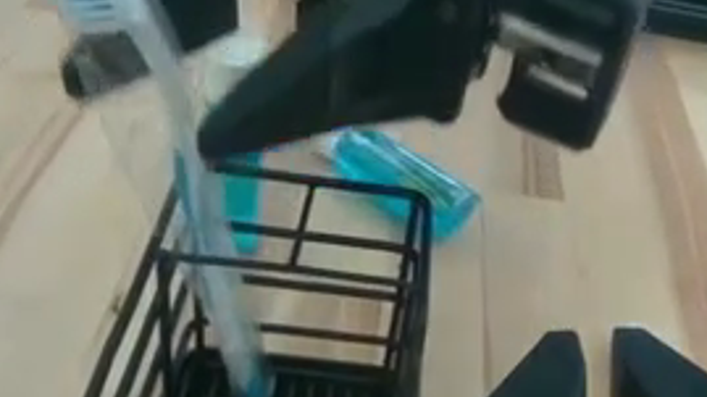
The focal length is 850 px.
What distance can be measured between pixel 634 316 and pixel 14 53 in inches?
13.55

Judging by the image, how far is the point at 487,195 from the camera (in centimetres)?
42.8

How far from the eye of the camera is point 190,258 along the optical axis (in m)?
0.240

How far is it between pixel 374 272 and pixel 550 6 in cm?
18.5

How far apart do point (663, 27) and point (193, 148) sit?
1.527 ft

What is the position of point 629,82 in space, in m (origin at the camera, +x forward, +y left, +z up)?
(0.533, -0.179, 0.076)

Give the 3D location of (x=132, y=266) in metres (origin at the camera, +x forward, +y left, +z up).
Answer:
(0.370, 0.087, -0.028)

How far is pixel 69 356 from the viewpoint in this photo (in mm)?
332

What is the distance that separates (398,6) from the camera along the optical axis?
0.210 m

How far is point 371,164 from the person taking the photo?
0.417m

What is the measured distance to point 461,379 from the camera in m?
0.334

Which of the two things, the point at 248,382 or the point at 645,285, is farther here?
the point at 645,285

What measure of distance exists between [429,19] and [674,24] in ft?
1.417

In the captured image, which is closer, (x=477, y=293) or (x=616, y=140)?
(x=477, y=293)

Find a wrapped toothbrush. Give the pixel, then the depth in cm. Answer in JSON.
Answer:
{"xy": [164, 56], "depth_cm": 20.2}

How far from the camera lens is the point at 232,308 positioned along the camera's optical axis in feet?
0.858

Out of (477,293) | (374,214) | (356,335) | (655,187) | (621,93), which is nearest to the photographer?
(356,335)

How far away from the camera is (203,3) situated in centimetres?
24.4
